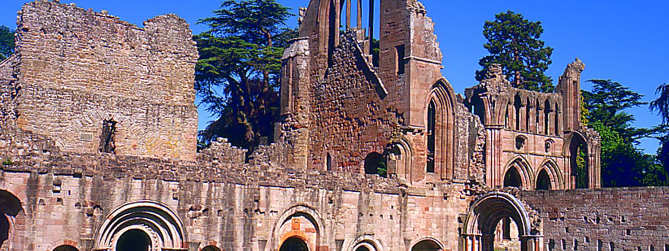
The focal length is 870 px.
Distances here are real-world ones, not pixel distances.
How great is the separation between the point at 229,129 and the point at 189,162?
1631cm

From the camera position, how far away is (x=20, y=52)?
938 inches

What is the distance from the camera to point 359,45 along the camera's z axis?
2784cm

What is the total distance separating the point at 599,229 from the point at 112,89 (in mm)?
14300

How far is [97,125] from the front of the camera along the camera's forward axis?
81.3 ft

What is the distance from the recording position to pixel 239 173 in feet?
69.2

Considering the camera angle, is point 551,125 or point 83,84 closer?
point 83,84

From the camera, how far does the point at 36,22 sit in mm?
23984

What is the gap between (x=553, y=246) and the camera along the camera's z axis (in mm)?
24516

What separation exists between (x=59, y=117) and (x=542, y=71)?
28.9 metres

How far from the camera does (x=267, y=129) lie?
36219 millimetres

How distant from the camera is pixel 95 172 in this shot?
18438mm

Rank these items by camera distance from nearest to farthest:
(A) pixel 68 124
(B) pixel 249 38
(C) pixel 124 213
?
(C) pixel 124 213, (A) pixel 68 124, (B) pixel 249 38

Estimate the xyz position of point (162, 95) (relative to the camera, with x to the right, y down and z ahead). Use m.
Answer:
(-5.20, -0.89, 26.36)

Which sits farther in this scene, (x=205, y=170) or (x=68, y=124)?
(x=68, y=124)

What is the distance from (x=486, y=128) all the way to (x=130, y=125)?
61.0ft

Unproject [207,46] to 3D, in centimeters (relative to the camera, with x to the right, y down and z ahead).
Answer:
(-539, -337, 3706)

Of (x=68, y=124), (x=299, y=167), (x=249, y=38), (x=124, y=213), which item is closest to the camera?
(x=124, y=213)

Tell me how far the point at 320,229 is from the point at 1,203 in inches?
326

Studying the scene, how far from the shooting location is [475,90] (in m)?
40.0

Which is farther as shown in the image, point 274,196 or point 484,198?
point 484,198

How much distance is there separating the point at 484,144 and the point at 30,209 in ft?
81.0

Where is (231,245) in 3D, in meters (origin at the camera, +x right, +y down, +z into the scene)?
(-2.45, 2.86, 20.80)
